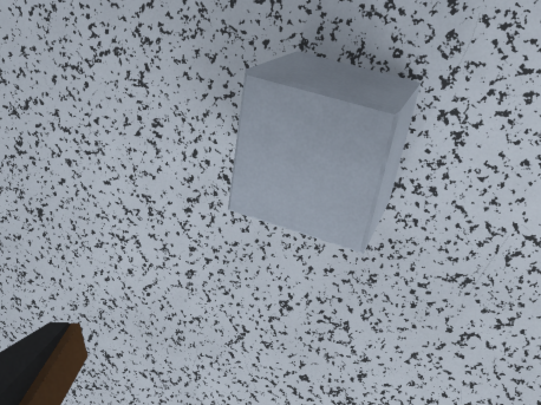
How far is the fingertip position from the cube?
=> around 5.2 cm
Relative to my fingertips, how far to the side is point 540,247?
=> 6.4 cm right
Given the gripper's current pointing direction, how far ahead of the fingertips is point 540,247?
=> around 6.7 cm
